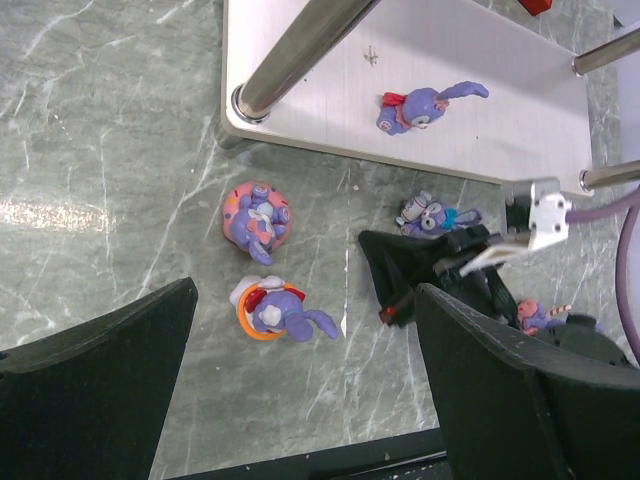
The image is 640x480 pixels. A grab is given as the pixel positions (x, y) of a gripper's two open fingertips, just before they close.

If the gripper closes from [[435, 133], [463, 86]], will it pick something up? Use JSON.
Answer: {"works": true}

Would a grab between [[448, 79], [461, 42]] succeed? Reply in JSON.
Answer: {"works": false, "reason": "misses"}

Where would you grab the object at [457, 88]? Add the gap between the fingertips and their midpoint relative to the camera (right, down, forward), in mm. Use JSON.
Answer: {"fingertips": [[426, 75], [444, 129]], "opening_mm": 44, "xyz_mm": [92, -109, 305]}

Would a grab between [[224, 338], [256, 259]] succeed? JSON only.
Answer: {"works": false, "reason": "slips"}

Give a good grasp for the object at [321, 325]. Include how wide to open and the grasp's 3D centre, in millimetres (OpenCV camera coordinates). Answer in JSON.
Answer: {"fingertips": [[273, 369], [299, 268]], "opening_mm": 73, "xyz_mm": [-22, 53, 279]}

